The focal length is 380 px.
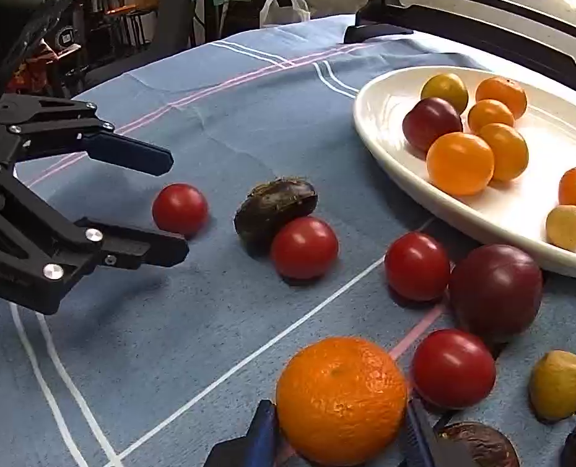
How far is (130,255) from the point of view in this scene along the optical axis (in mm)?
153

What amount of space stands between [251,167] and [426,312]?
14.7 centimetres

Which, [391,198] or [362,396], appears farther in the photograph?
[391,198]

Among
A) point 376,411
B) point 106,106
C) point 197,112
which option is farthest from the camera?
point 106,106

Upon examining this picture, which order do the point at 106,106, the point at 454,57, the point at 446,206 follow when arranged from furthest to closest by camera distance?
the point at 454,57 → the point at 106,106 → the point at 446,206

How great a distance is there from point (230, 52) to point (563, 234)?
1.429 feet

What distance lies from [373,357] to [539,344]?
8.9 centimetres

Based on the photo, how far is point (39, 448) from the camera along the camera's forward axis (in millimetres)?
117

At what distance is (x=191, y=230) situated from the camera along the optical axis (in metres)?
0.201

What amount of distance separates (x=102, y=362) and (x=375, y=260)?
0.454 ft

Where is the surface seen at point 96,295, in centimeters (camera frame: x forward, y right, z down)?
(17.9, -10.0, 2.7)

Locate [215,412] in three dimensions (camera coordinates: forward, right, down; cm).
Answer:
(13.1, -2.9, 6.6)

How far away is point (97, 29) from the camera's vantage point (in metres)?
3.271

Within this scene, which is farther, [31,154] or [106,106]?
[106,106]

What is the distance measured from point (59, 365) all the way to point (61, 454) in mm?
44

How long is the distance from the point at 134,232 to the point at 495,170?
0.203 meters

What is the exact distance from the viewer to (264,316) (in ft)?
0.536

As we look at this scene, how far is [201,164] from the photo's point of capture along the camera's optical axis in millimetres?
259

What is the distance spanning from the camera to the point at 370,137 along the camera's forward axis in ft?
0.675

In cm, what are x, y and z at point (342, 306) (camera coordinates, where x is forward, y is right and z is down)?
(16.5, 2.4, 3.2)

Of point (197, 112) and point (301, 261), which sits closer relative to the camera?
point (301, 261)

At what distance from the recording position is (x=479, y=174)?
18.8cm

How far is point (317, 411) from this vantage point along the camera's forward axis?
0.333ft
